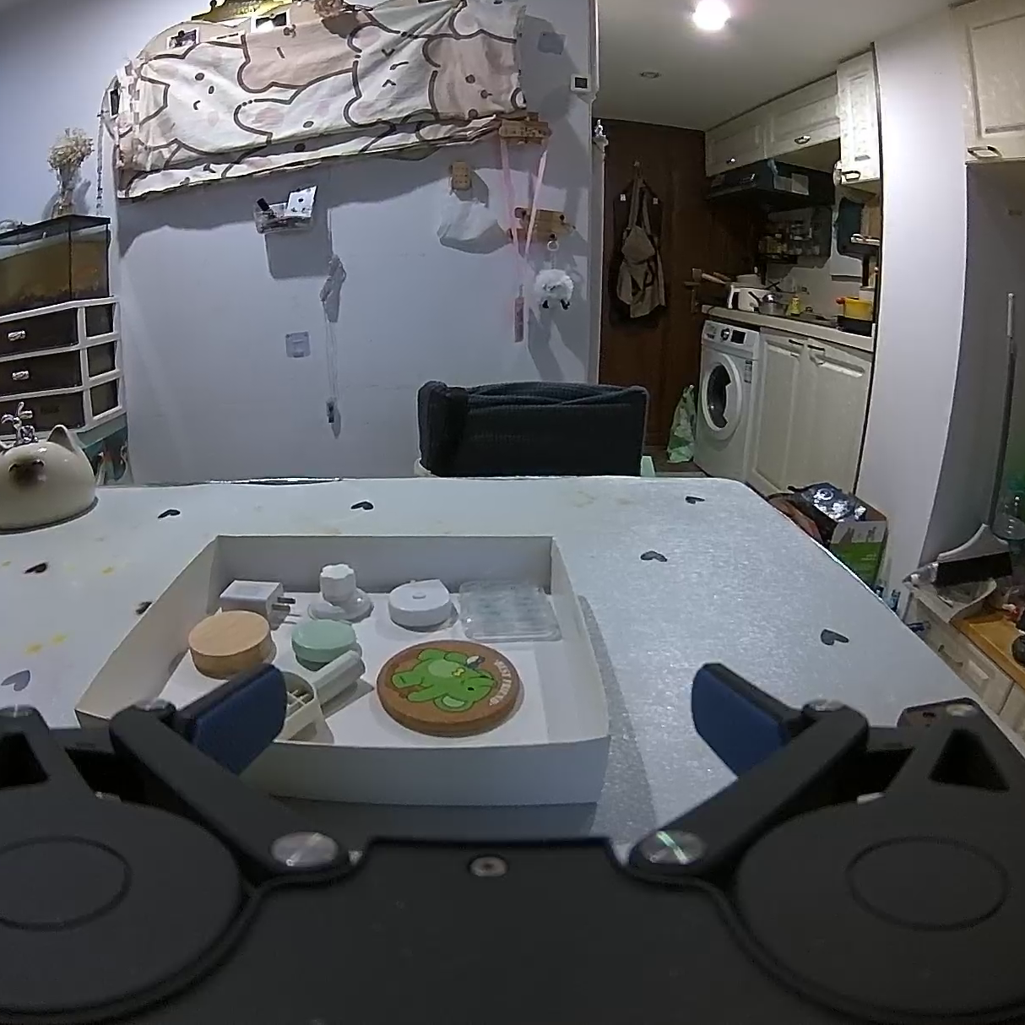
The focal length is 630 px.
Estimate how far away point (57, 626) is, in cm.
46.8
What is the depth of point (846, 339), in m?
1.895
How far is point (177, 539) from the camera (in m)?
0.654
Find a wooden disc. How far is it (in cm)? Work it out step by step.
Location: (440, 687)
Endpoints: (376, 688), (520, 688)
Size in the image = 520 - 376 = 144 px
Physical size ≈ 9.7 cm
Distance from the camera = focal length * physical size / size in the image = 630 * 9.7 / 144 = 42.4 cm
